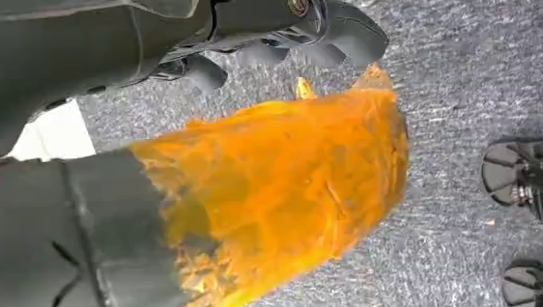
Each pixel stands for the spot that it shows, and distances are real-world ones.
Pixel <391, 261> lies at a distance from pixel <164, 121> of about 53.1 cm.
Pixel <382, 256> lies at a distance from pixel <511, 275> of about 19.6 cm.
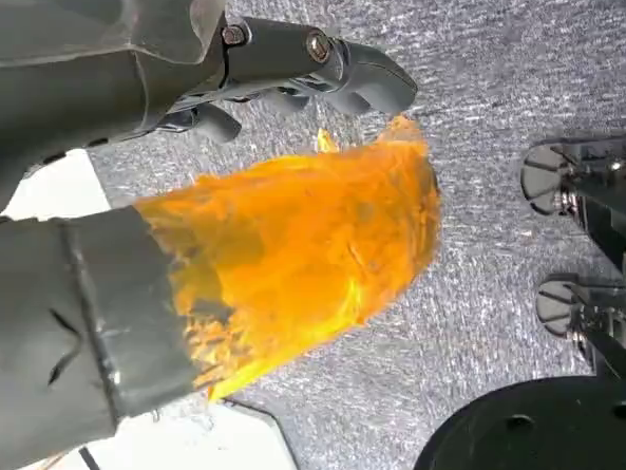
Pixel <493, 345> lies at a distance from pixel <382, 455> of about 41.5 cm.
Pixel <488, 89> lies at a distance from pixel <444, 78> of about 5.3 cm.
